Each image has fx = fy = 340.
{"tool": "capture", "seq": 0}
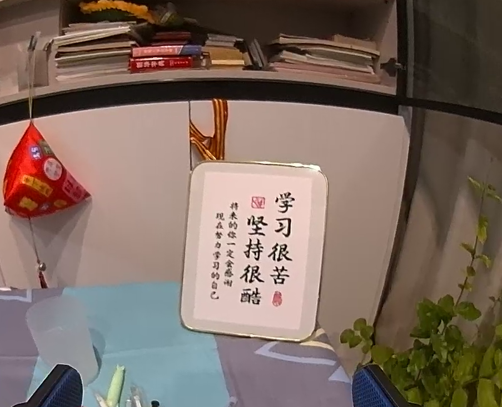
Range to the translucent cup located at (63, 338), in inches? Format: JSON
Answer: {"answer_in": 12.0}
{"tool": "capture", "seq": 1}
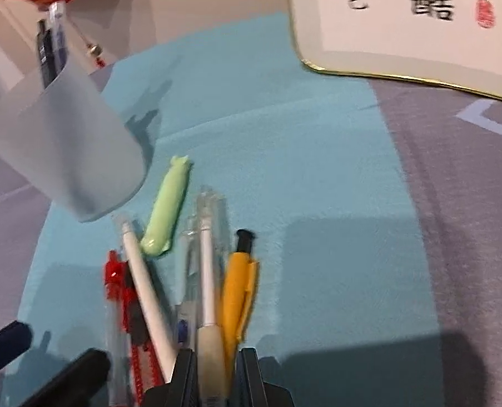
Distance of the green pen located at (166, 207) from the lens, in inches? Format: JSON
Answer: {"answer_in": 7.4}
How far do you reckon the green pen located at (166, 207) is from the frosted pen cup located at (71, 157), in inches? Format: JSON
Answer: {"answer_in": 2.5}
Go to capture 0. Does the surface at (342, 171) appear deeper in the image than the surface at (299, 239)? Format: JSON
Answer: {"answer": true}
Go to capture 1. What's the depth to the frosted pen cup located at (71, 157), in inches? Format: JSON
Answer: {"answer_in": 6.9}
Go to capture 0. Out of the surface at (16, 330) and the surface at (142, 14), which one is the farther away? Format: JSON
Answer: {"answer": "surface at (142, 14)"}
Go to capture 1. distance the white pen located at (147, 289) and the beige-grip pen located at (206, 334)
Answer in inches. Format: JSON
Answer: {"answer_in": 1.5}
